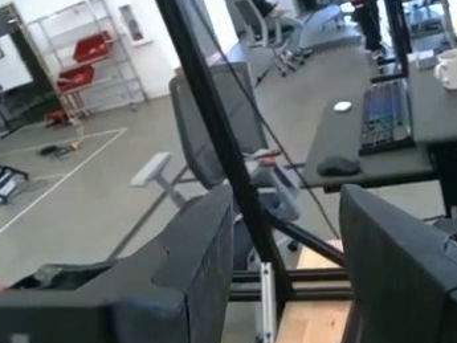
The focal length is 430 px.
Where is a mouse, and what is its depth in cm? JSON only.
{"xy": [335, 166], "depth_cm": 120.3}
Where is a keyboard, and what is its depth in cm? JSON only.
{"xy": [384, 130], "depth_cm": 125.1}
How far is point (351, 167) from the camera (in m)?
1.173
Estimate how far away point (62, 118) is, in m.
5.993
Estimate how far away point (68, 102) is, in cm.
578.4
